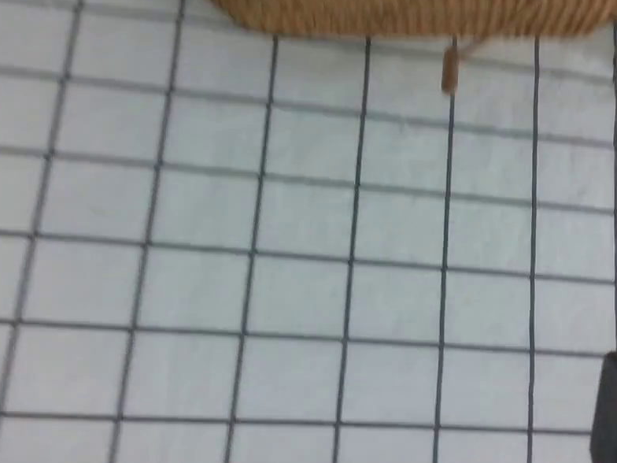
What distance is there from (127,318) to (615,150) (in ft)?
0.878

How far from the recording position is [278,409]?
33.0 centimetres

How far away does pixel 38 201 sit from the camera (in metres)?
0.333

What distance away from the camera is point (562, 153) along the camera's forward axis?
37.4 centimetres

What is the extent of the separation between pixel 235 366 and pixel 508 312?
13.6 cm

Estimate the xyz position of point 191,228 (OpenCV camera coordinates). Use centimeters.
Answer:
(-5.4, -0.1, 33.8)

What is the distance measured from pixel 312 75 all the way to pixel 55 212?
13.9 centimetres

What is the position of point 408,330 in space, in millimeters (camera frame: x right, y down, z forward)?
(49, 48, 343)

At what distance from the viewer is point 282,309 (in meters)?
0.338

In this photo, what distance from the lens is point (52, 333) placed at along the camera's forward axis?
324 mm

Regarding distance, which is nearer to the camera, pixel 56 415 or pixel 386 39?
pixel 56 415

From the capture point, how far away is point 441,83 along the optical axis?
1.223 feet

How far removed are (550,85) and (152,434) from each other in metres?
0.270

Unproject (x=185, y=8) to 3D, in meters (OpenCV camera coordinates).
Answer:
(-0.061, -0.112, 0.364)

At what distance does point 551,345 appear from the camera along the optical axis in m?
0.350

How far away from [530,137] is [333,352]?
0.513ft

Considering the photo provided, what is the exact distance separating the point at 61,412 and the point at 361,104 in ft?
0.658

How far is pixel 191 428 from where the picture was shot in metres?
0.324

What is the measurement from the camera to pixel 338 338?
1.111 feet
